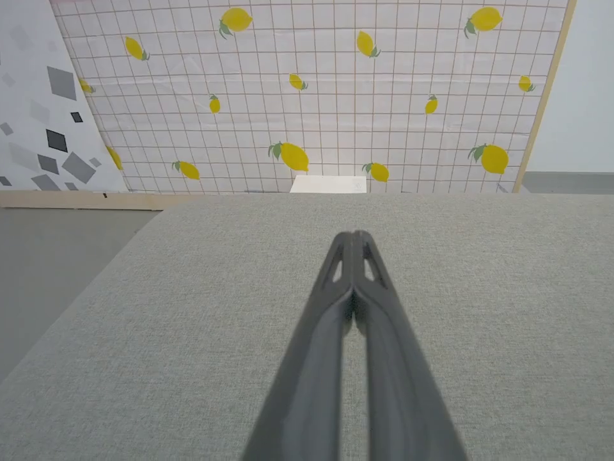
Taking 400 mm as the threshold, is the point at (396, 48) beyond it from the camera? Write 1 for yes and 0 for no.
1
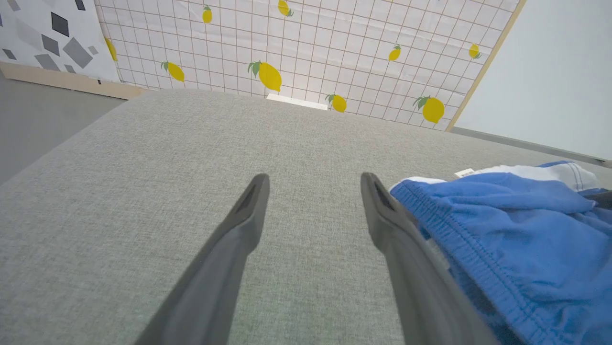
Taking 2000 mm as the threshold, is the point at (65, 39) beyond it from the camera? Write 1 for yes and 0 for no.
0
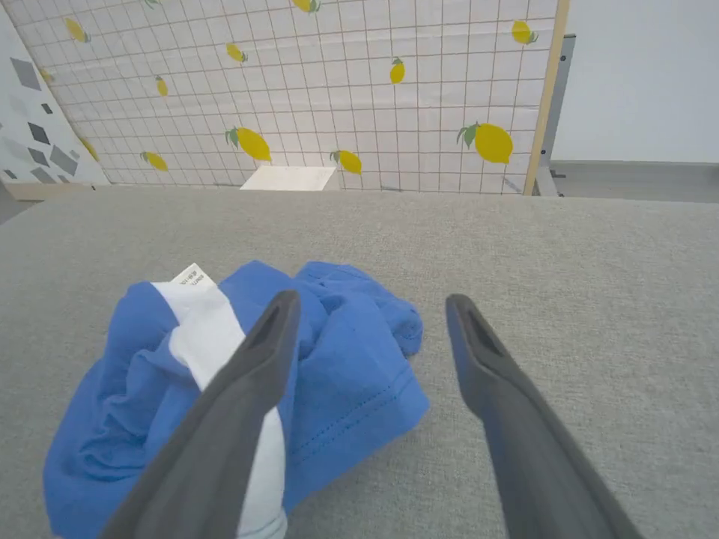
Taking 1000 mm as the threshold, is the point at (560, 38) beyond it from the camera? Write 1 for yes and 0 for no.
0
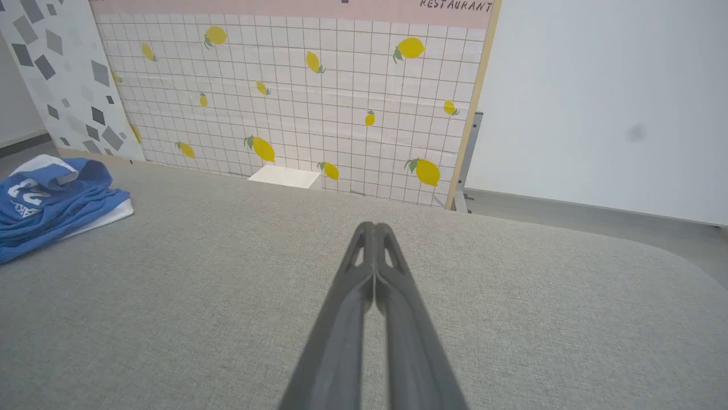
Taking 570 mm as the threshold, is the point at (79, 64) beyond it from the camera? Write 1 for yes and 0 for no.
1
